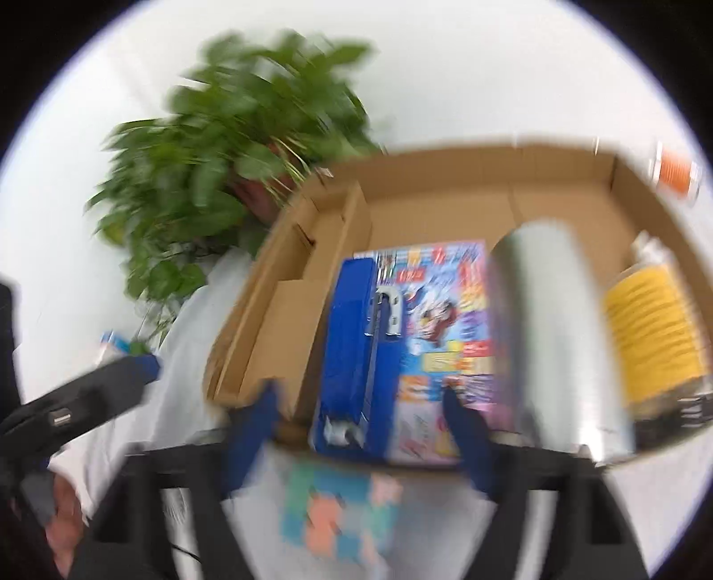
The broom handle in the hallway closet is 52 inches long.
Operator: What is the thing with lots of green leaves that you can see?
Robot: A potted plant
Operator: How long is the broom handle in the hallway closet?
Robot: The broom handle in the hallway closet is 52 inches long.
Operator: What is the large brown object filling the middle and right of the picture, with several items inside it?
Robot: An open cardboard box
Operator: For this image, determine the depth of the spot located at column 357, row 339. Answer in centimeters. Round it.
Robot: 18cm
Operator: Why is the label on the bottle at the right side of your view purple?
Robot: The label on that bottle isn't purple; it's yellow.
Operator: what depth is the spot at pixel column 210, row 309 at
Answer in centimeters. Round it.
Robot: 37cm
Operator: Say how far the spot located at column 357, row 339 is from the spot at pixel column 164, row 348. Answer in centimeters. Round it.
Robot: 37cm
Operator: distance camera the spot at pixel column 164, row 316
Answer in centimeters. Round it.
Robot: 41cm
